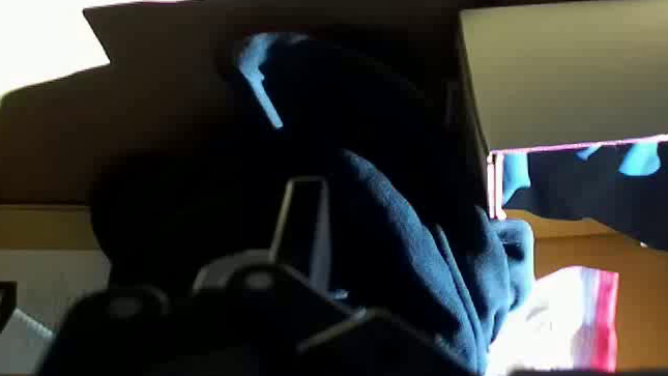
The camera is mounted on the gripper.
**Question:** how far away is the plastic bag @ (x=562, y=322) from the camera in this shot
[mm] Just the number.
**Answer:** 642

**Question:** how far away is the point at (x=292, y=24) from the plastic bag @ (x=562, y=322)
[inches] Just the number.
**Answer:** 15.1

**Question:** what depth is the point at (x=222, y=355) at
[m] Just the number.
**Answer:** 0.116

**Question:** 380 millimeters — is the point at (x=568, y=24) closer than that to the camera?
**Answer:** No.

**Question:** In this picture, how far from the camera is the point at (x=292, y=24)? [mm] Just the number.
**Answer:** 758

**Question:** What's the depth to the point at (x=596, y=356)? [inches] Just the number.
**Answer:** 25.7

